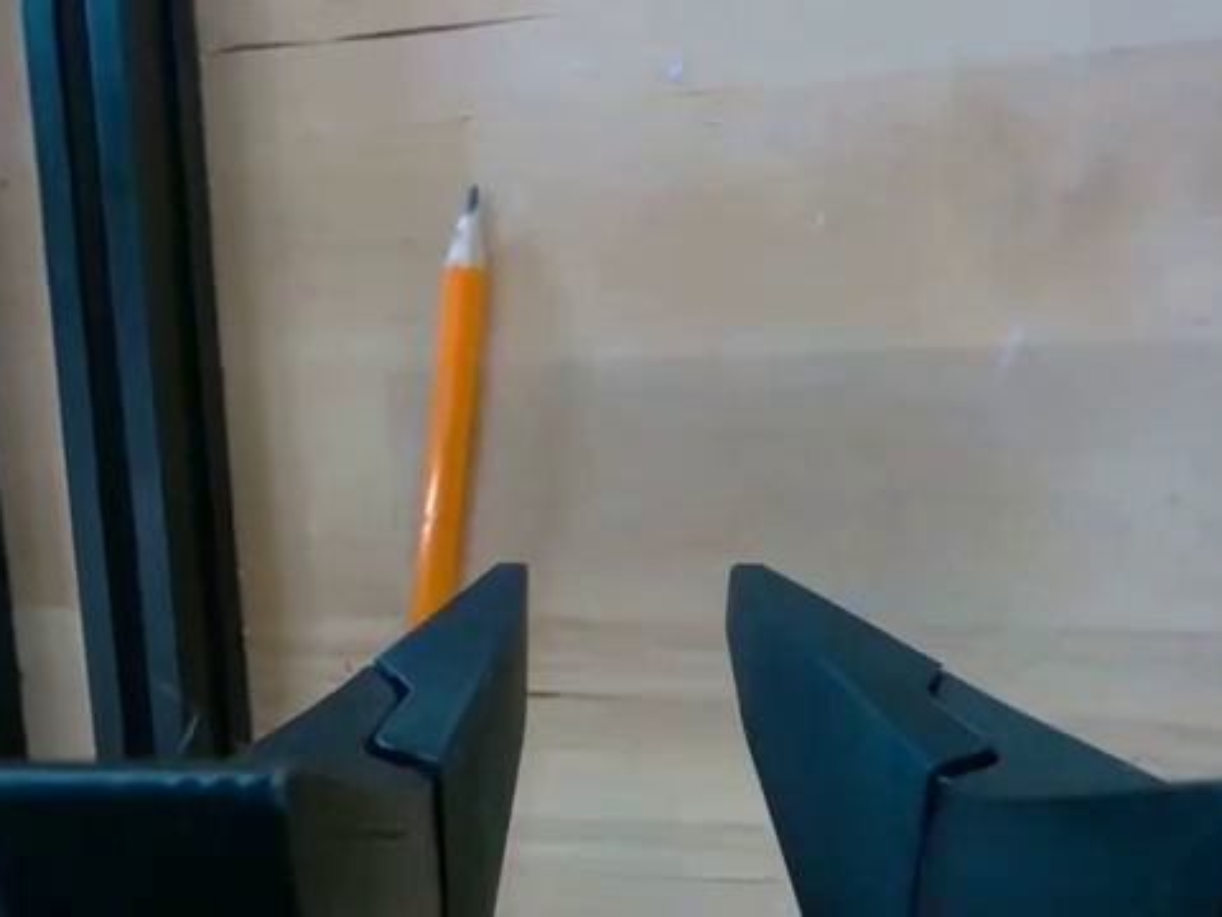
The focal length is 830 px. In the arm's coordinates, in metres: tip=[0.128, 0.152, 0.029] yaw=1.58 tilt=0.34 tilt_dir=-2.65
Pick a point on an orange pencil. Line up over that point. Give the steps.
Orange pencil: at (446, 406)
Going straight down, the gripper lands at: (659, 557)
Offset right in the picture ≈ -0.040 m
Offset up in the picture ≈ 0.027 m
Picture right, in the arm's axes = (cos(yaw), sin(yaw)) = (cos(1.58), sin(1.58)) = (-0.009, 1.000)
Picture up, in the arm's axes = (-sin(yaw), cos(yaw)) = (-1.000, -0.009)
Move = offset right · picture right + offset up · picture up = -0.040 · (-0.009, 1.000) + 0.027 · (-1.000, -0.009) = (-0.027, -0.040) m
New position = tip + move = (0.128, 0.152) + (-0.027, -0.040) = (0.101, 0.112) m
Distance to move = √((-0.027)² + (-0.040)²) = 0.048 m
Already lined up (within 0.02 m)? 0.048 ≥ 0.02, so no
